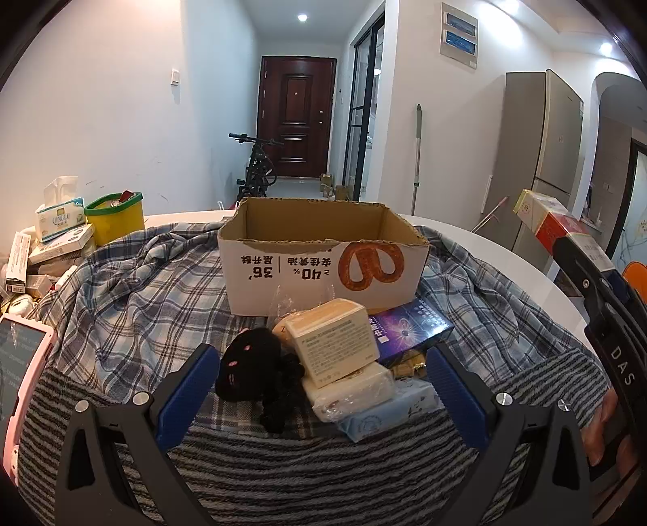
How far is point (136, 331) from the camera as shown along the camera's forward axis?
0.677ft

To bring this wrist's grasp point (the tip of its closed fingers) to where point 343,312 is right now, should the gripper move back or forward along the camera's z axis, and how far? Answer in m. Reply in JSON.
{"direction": "forward", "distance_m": 0.027}

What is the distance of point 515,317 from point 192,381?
1.282 feet

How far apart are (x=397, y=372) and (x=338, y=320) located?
0.281 feet

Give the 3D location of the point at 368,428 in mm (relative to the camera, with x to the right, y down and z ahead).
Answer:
(30, 101, 138)

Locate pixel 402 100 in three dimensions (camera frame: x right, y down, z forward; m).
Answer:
(0.506, -1.098, 1.245)

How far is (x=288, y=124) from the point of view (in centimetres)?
355.8

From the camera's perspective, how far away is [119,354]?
0.616 ft

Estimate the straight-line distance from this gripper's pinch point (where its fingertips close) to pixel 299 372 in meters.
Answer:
0.06

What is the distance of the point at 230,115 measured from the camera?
2.01 meters

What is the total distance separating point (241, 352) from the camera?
17.3 centimetres

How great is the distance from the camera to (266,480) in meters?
0.10

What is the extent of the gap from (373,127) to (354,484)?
2592 millimetres

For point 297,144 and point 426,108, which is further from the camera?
point 297,144

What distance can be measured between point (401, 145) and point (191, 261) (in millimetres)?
1520

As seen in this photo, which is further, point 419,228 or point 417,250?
point 419,228

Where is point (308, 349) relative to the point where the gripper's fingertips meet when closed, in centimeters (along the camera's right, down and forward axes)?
(-0.9, 1.2, 1.6)

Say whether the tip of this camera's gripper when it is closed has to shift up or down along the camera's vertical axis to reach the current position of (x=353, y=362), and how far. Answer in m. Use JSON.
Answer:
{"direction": "down", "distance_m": 0.024}

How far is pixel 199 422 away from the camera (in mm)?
158

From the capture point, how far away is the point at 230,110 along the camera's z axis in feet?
6.52

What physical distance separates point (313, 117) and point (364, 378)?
429.7cm

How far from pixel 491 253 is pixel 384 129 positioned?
1287 millimetres

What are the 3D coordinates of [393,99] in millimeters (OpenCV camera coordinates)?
(440, -1095, 1244)

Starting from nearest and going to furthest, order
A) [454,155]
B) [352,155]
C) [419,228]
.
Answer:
[419,228]
[454,155]
[352,155]

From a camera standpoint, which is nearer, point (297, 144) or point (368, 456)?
point (368, 456)

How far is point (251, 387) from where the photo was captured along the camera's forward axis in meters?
0.16

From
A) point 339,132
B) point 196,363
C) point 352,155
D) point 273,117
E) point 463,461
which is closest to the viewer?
point 196,363
